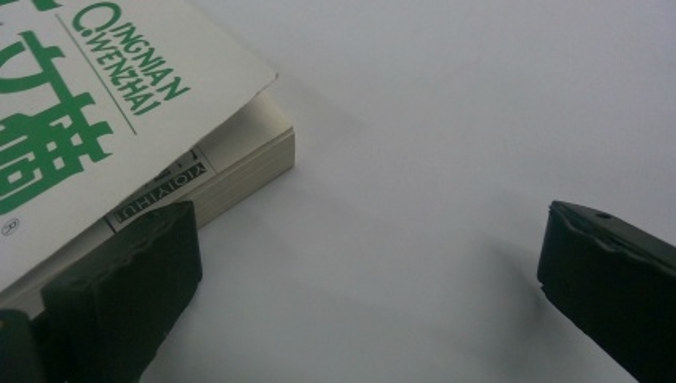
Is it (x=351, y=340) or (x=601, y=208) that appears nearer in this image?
(x=351, y=340)

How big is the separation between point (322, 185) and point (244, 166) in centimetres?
2.5

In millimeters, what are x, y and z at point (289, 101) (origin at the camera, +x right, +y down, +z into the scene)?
(-17, -32, 123)

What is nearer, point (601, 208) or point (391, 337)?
point (391, 337)

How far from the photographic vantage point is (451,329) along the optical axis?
0.09 meters

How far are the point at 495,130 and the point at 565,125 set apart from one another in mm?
27

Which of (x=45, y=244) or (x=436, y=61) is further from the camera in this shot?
(x=436, y=61)

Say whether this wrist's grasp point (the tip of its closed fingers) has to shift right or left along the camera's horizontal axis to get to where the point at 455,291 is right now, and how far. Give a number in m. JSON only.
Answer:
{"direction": "right", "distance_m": 0.024}

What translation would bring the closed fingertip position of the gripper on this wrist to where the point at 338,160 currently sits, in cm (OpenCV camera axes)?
(-0.8, -1.6, 0.1)

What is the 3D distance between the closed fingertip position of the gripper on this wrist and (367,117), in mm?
34

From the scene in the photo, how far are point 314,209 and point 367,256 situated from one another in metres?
0.02

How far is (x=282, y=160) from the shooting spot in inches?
4.18

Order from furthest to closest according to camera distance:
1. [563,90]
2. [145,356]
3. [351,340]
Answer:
[563,90], [351,340], [145,356]

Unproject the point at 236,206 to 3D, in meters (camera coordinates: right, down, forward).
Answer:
(-0.030, 0.005, 0.104)

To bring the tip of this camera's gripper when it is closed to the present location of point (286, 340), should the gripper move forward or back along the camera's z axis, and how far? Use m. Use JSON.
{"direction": "back", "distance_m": 0.023}

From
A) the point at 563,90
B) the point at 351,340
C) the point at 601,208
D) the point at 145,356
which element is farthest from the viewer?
the point at 563,90

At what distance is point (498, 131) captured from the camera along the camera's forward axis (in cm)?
12.2

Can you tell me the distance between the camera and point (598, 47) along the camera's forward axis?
0.15 m

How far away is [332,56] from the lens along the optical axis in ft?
0.44

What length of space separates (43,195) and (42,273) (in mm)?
20

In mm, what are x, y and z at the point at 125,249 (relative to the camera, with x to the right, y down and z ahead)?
(-39, 11, 63)

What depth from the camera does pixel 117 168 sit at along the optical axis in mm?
83

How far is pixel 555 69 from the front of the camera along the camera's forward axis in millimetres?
138

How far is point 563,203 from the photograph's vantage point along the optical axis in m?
0.08

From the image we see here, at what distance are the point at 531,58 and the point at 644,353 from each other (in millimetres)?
117

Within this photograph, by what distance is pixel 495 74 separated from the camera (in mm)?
135

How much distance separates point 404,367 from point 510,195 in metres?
0.06
